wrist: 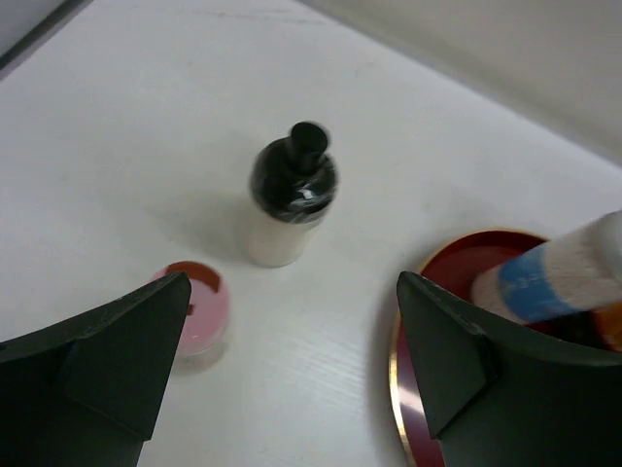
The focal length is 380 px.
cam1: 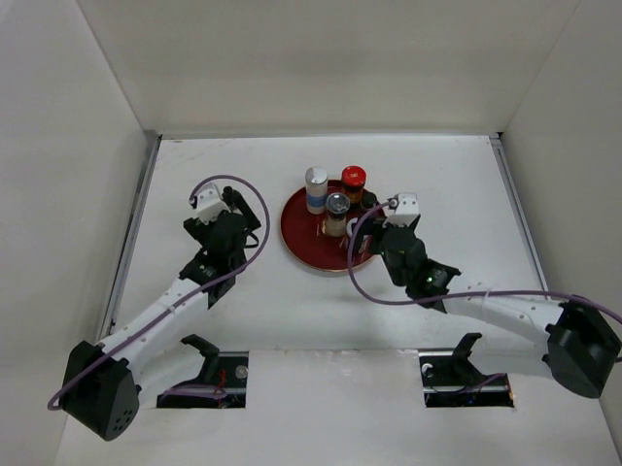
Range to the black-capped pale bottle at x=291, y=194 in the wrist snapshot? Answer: Approx. 9 inches
